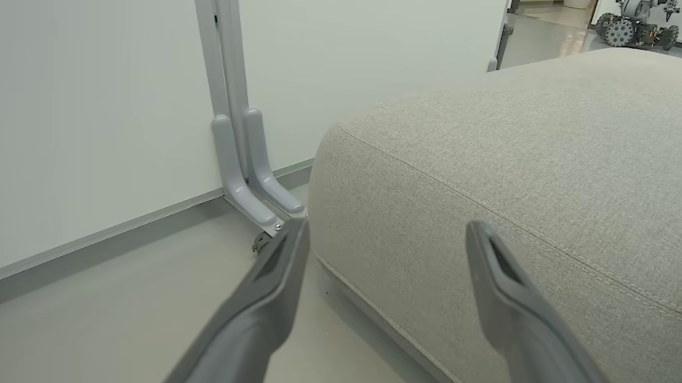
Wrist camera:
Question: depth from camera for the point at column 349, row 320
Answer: around 656 mm

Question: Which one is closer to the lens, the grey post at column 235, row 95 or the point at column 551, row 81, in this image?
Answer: the point at column 551, row 81

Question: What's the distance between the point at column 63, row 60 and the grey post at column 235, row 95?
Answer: around 277 mm

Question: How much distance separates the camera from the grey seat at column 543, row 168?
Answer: around 398 mm

